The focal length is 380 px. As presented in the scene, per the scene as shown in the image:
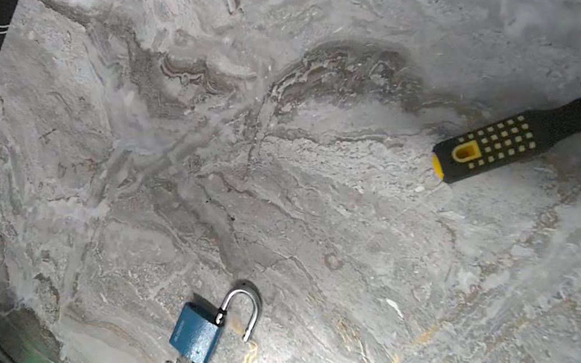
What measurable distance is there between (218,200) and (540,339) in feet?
0.79

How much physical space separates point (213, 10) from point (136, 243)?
8.39 inches

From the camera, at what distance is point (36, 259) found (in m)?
0.38

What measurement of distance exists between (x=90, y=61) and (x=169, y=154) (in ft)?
0.48

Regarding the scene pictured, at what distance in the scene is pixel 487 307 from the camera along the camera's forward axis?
0.826 feet

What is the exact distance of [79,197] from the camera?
37.3cm

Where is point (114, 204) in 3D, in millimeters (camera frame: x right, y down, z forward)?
(-173, 22, 357)

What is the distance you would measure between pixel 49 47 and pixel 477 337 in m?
0.49

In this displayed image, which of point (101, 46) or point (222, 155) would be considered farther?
point (101, 46)

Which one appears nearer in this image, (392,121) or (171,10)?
(392,121)

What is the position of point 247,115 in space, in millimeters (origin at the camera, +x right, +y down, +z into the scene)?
(-39, -52, 325)

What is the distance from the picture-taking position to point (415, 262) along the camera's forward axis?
26.8 centimetres

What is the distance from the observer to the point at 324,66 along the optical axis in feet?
1.01

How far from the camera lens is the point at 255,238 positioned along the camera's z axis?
308 millimetres

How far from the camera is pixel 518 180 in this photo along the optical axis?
0.26 m

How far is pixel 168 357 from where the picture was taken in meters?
0.32

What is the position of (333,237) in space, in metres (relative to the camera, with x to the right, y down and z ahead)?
(0.030, 0.039, 0.288)

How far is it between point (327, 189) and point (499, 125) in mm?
116

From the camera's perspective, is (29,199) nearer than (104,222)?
No

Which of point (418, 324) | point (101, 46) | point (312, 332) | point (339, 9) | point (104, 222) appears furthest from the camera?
point (101, 46)

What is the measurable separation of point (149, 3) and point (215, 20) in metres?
0.08

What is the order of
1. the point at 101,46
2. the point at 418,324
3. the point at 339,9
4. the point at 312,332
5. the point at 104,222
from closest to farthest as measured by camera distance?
the point at 418,324
the point at 312,332
the point at 339,9
the point at 104,222
the point at 101,46

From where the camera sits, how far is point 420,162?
10.88 inches
